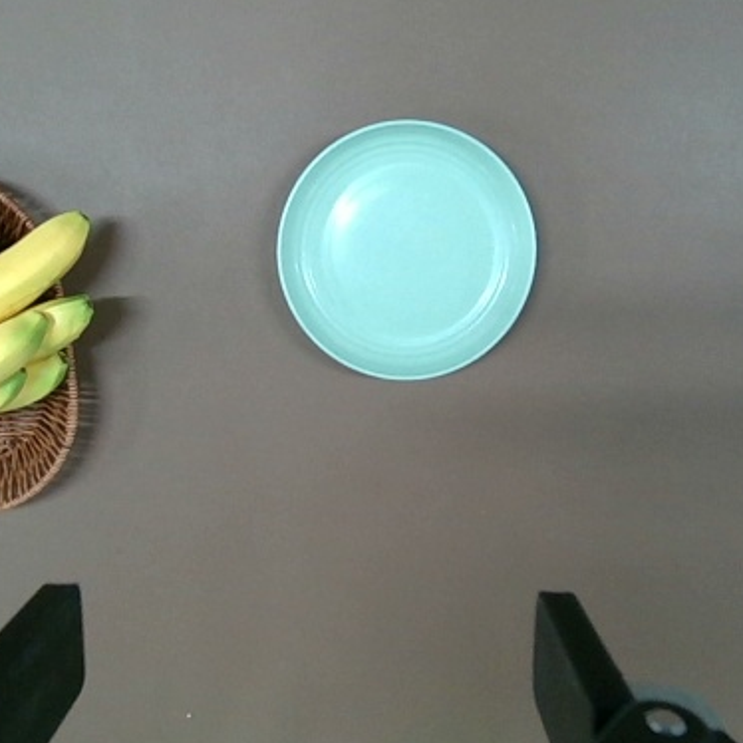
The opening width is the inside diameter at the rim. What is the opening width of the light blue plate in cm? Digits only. 18.6
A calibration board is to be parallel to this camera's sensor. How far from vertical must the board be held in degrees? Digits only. 79
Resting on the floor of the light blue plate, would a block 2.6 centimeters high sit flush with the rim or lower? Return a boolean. False
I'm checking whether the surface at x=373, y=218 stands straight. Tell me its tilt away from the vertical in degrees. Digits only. 89
